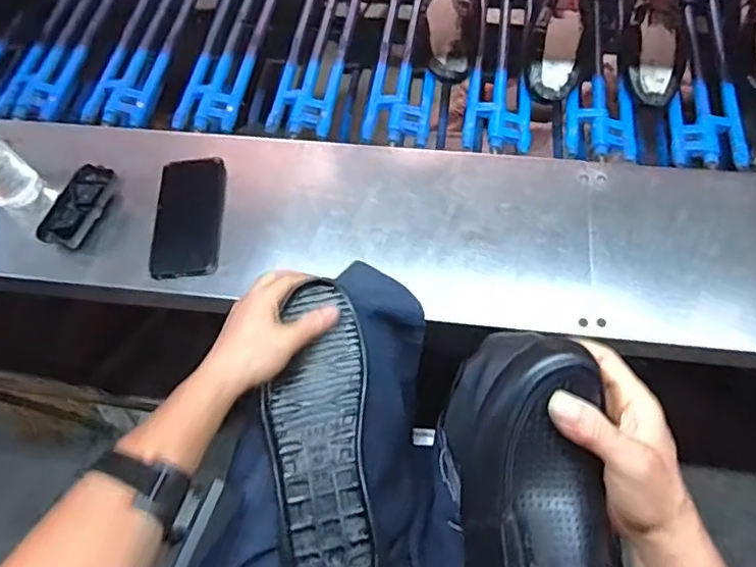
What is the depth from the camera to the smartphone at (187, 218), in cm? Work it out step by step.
Edges: (195, 159), (182, 277)
Physical size across the view: about 14.7 cm
Apparent size = sqrt((195 - 182)^2 + (277 - 159)^2) = 119 px
Focal length: about 590 px
Depth = focal length * physical size / apparent size = 590 * 14.7 / 119 = 72.9 cm
